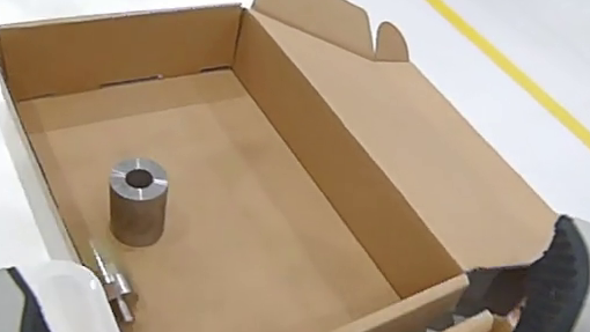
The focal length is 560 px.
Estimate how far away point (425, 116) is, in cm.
58.6
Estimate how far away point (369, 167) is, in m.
0.414
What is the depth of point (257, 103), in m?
0.518
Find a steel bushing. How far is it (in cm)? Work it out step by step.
Pixel: (139, 198)
Endpoints: (138, 159), (138, 246)
Span in pixels = 246 − 159 = 87 px
Physical span ≈ 6.0 cm
Depth = focal length × physical span / span in pixels = 560 × 6.0 / 87 = 38.6 cm
